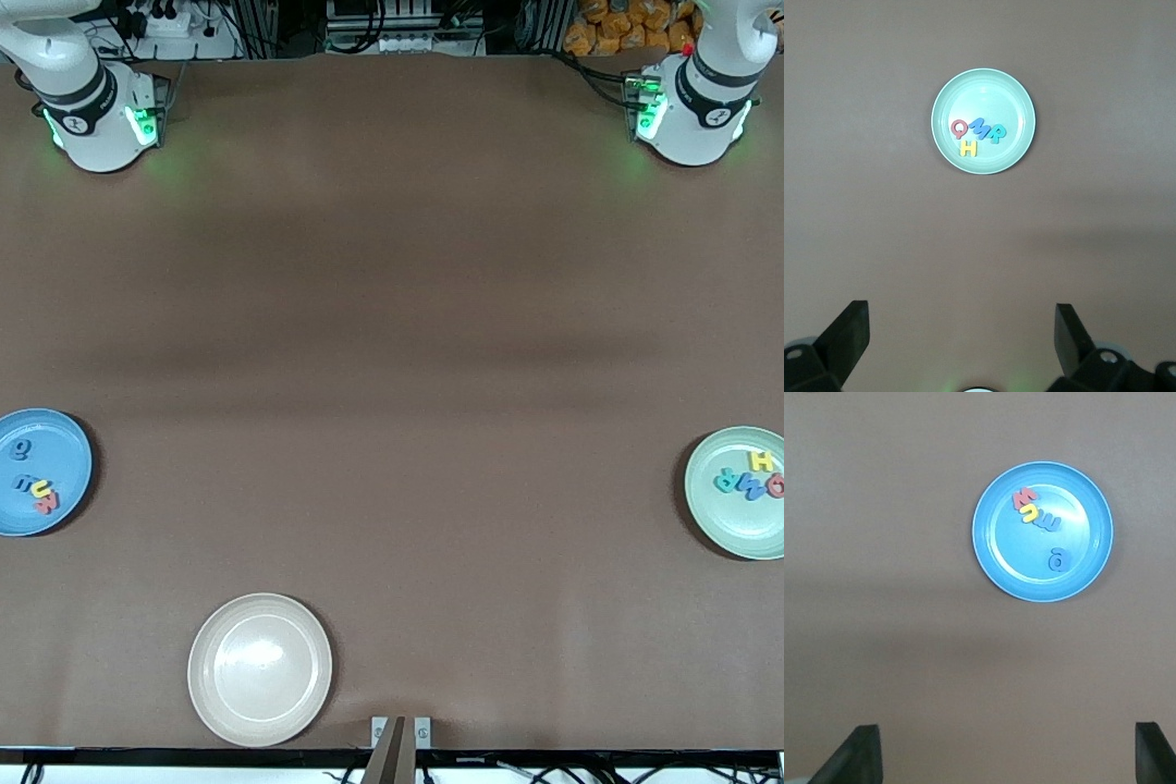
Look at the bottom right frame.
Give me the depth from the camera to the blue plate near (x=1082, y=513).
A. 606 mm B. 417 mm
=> A
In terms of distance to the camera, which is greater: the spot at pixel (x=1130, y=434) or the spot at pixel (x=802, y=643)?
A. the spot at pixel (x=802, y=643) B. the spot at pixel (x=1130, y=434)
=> A
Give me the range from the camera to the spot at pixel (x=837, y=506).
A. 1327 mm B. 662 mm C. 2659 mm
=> B
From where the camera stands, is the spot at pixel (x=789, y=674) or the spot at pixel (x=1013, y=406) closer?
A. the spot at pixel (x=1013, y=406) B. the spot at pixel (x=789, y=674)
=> A
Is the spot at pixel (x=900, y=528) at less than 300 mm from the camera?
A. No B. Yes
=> A
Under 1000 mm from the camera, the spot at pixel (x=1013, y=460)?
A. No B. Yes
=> B
